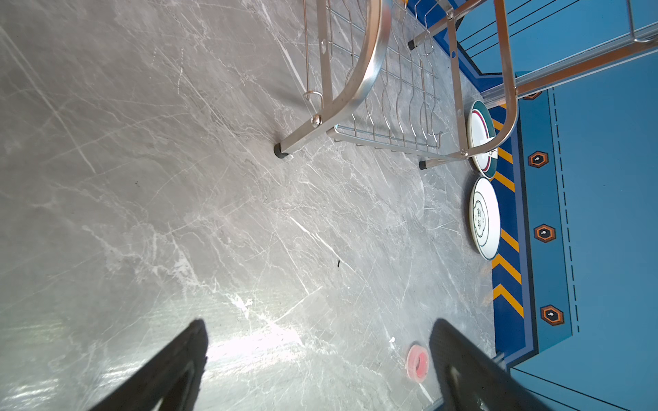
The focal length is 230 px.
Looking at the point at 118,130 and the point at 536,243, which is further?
the point at 536,243

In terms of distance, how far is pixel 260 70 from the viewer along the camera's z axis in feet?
0.84

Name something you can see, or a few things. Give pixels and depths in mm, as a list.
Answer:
- grey marble-look table [179, 178]: 198 mm

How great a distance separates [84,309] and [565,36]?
3.167 feet

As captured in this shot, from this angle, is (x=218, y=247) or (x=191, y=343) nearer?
(x=191, y=343)

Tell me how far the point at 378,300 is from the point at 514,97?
1.116 ft

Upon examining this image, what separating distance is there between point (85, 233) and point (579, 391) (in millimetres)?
951

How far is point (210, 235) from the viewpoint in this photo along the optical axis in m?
0.21

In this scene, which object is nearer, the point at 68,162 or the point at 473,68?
the point at 68,162

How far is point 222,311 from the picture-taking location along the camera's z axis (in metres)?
0.21

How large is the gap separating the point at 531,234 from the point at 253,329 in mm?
782

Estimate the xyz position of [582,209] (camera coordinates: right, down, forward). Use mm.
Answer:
(660, 19, 582)

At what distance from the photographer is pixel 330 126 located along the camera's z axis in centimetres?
19.2

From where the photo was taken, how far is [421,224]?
17.13 inches

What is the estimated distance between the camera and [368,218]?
0.34m

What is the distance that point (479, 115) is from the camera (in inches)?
25.72

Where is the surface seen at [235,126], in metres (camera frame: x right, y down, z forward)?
(-0.086, -0.071, 0.232)

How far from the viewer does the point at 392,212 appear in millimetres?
383
